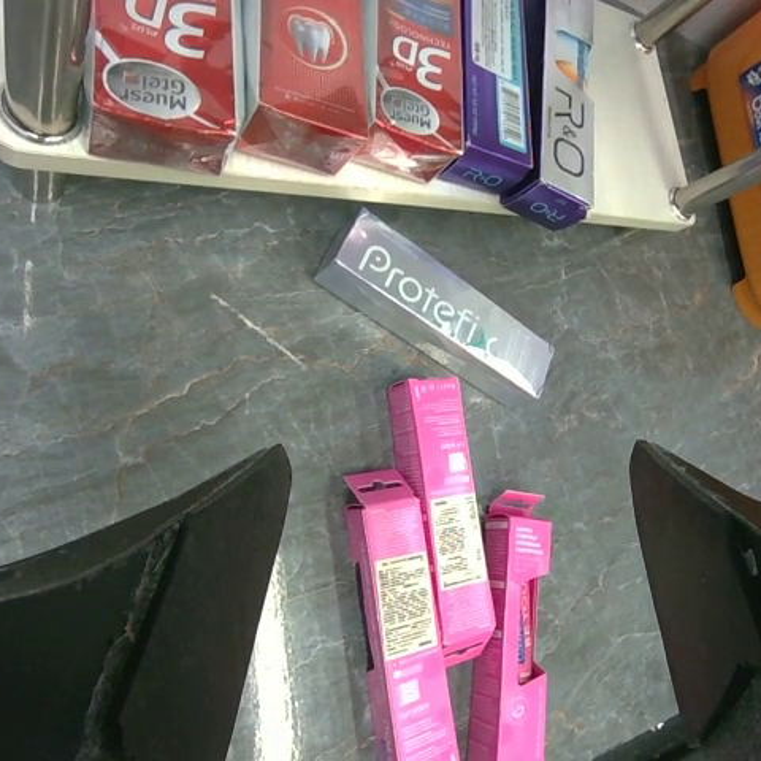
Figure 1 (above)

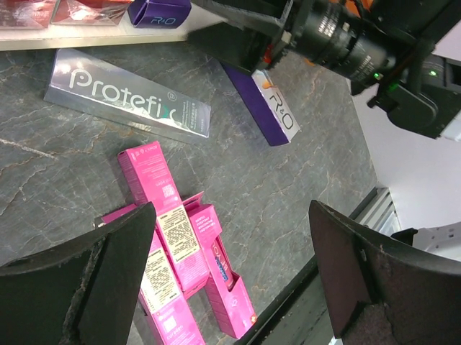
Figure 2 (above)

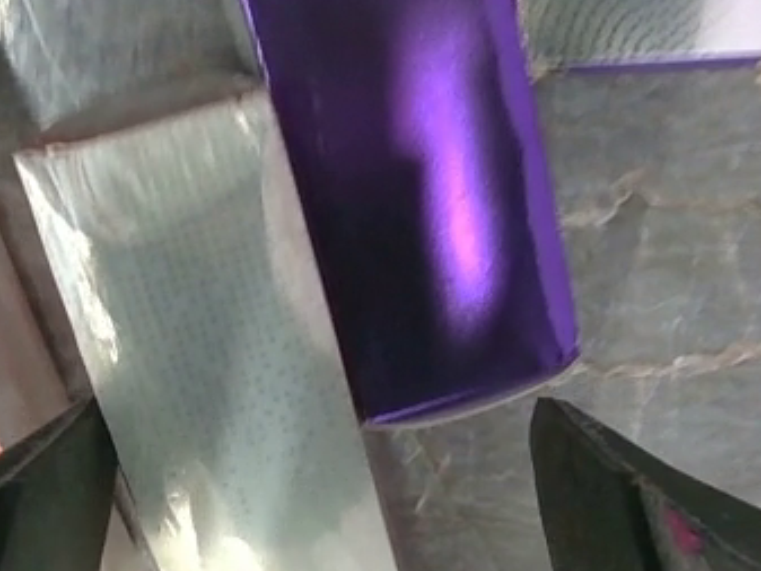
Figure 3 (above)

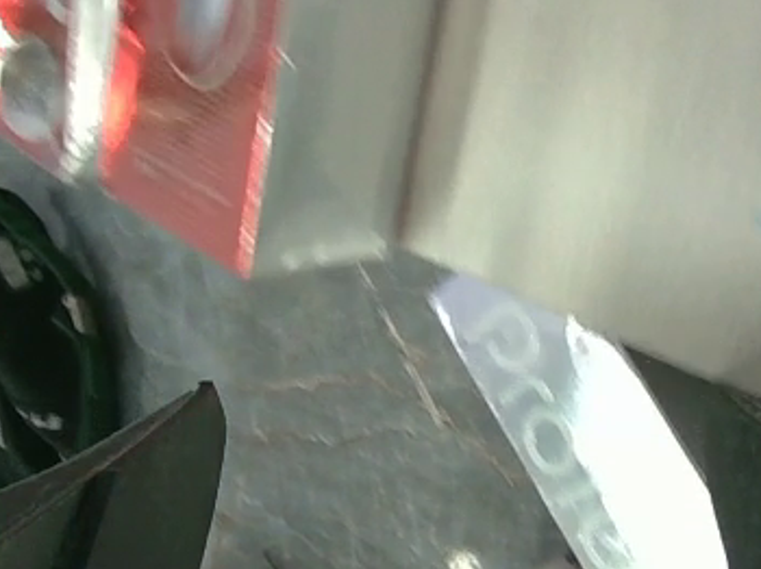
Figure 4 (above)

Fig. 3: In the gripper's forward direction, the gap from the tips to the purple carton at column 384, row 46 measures 3.2 cm.
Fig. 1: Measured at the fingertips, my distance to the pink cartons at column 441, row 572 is 23.8 cm.
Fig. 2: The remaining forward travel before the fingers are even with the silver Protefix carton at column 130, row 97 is 15.9 cm.
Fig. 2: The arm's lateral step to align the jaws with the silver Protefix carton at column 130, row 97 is 10.3 cm left.
